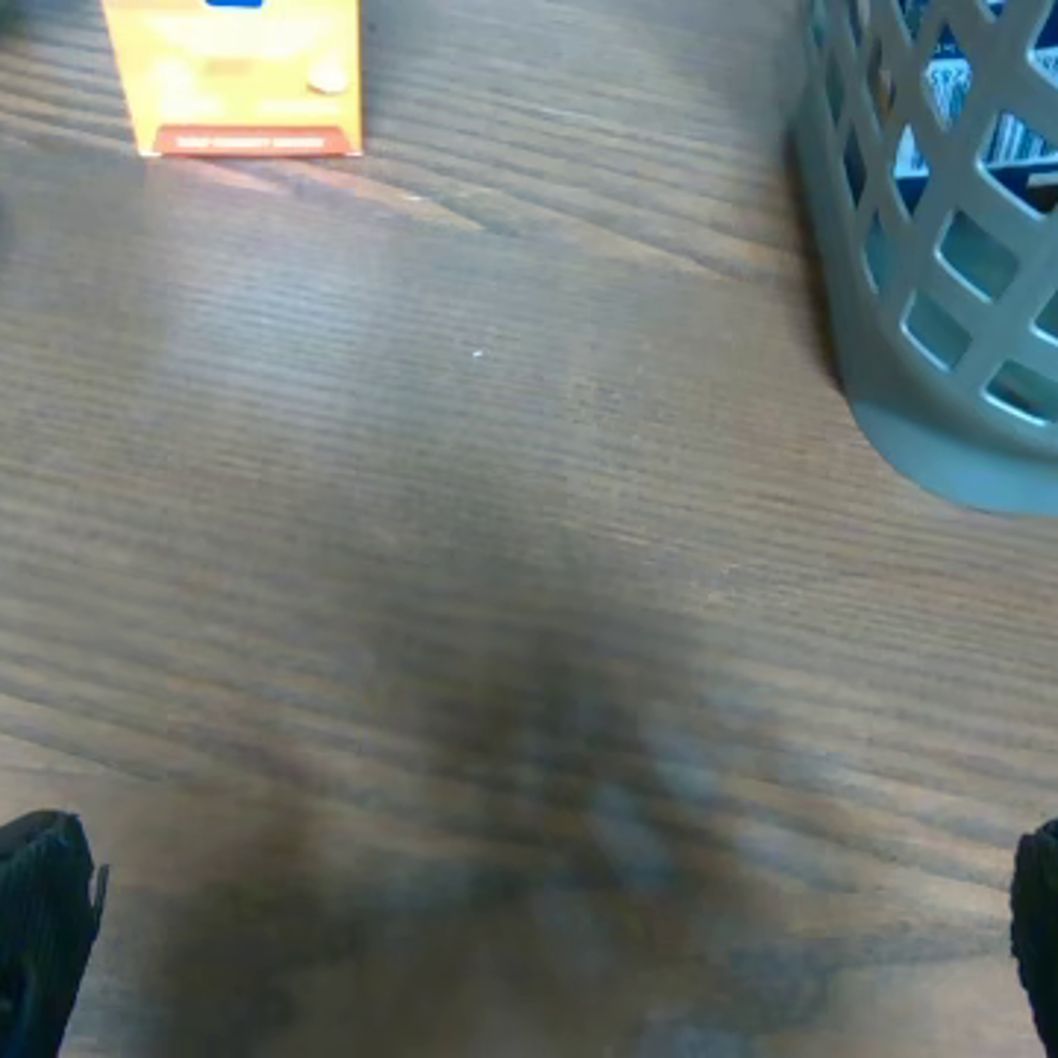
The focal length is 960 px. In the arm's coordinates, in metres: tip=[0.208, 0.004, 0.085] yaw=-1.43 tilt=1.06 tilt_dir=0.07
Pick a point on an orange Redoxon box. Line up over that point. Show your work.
Orange Redoxon box: at (239, 69)
Spot straight below the gripper: (470, 1009)
Gap right in the image ≈ -0.083 m
Gap up in the image ≈ 0.234 m
Image right, in the arm's axes = (cos(yaw), sin(yaw)) = (cos(-1.43), sin(-1.43)) = (0.140, -0.990)
Image up, in the arm's axes = (-sin(yaw), cos(yaw)) = (0.990, 0.140)
Move = gap right · image right + gap up · image up = -0.083 · (0.140, -0.990) + 0.234 · (0.990, 0.140) = (0.220, 0.115) m
New position = tip + move = (0.208, 0.004) + (0.220, 0.115) = (0.428, 0.119) m
Distance to move = √(0.220² + 0.115²) = 0.248 m
Lined up already (within 0.02 m)? 0.248 ≥ 0.02, so no
